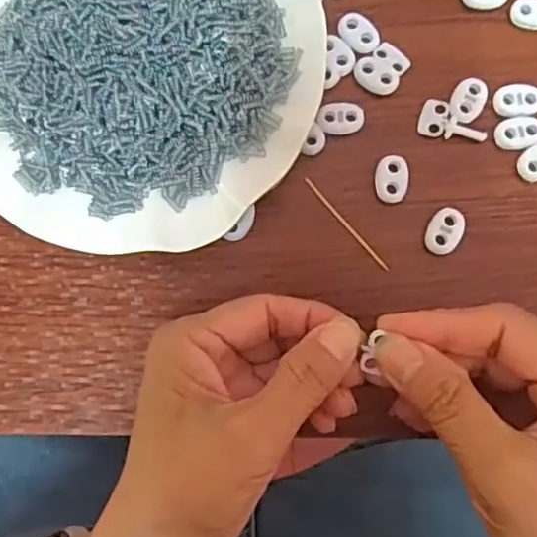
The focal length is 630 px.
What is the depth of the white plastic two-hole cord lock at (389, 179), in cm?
30.3
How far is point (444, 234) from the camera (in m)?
0.30
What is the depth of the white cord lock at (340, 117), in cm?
30.9
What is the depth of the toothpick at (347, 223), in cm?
30.2
